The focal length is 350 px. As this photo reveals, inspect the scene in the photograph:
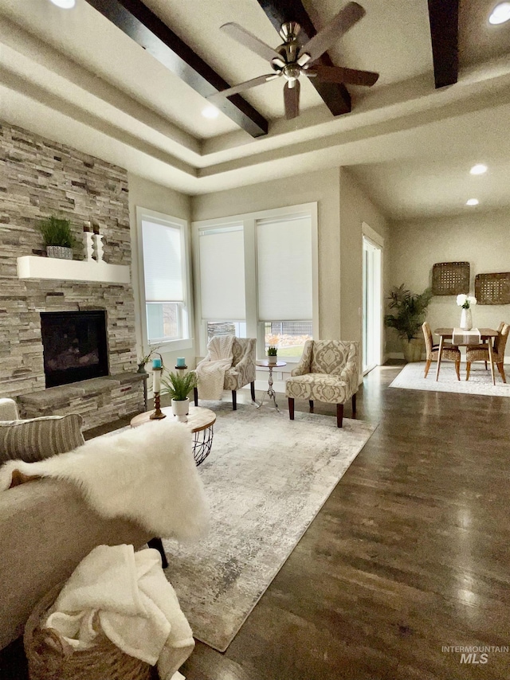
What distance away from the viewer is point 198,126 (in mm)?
4059

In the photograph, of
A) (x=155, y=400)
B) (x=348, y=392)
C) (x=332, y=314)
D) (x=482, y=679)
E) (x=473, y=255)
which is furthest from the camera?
(x=473, y=255)

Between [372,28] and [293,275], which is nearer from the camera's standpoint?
[372,28]

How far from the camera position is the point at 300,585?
1660mm

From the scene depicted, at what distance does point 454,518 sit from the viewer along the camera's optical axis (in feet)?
6.97

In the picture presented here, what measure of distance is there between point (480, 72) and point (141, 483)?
155 inches

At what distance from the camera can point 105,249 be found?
4355mm

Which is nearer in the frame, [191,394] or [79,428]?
[79,428]

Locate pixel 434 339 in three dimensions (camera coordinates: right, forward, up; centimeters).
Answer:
(403, 792, 1)

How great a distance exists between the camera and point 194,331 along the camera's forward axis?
19.7ft

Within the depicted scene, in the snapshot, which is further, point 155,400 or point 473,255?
point 473,255

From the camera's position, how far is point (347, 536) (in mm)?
1989

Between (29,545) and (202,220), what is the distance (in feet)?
17.5

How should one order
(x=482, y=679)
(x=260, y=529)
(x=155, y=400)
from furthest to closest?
1. (x=155, y=400)
2. (x=260, y=529)
3. (x=482, y=679)

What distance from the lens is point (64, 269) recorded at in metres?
3.64

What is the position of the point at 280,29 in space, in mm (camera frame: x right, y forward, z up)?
(170, 2320, 2040)

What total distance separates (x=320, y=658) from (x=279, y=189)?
16.6 feet

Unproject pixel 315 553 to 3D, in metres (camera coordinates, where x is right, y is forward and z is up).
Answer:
(0.32, 1.86, -1.13)

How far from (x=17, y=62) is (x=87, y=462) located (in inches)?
123

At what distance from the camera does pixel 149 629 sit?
109 centimetres

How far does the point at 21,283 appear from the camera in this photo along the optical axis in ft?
11.5

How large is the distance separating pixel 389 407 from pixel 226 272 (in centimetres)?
313

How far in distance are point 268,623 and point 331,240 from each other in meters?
4.21
